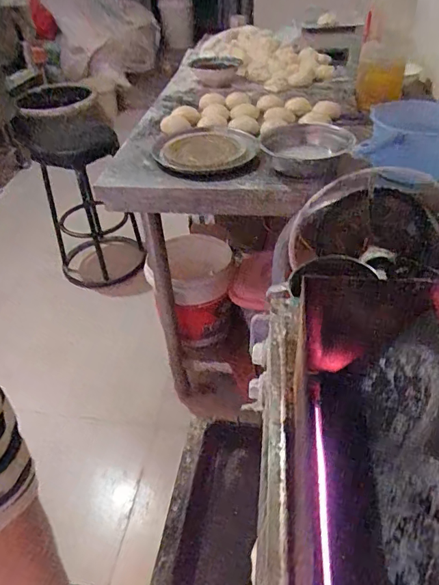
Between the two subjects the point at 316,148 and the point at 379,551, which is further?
the point at 316,148

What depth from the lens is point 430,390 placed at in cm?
45.5

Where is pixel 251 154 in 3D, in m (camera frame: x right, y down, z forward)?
(0.069, -0.299, 0.965)

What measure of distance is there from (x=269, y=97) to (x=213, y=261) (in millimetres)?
488

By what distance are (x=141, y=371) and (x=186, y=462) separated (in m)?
1.208

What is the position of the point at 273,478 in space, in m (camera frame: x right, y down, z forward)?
(0.068, 0.236, 0.564)

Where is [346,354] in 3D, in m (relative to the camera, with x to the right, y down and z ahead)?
(0.178, 0.087, 0.624)

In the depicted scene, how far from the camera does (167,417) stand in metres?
1.504

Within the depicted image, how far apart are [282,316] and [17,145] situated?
2325 mm

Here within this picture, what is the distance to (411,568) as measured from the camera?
378 millimetres

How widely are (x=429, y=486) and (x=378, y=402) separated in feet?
0.424

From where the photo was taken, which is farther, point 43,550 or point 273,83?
point 273,83

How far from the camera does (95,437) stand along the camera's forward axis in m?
1.375

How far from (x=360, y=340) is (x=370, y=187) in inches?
11.34

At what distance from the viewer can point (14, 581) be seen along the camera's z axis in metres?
0.392

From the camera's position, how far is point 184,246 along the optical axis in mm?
1388

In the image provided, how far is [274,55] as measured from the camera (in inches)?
51.68

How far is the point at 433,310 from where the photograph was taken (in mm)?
547

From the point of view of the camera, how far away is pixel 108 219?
1858 mm

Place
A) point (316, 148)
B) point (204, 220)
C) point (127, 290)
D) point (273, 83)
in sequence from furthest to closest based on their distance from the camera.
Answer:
point (127, 290) → point (204, 220) → point (273, 83) → point (316, 148)

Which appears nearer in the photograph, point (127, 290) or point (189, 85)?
point (189, 85)

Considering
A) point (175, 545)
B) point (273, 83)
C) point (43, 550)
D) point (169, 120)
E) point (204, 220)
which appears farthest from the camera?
point (204, 220)
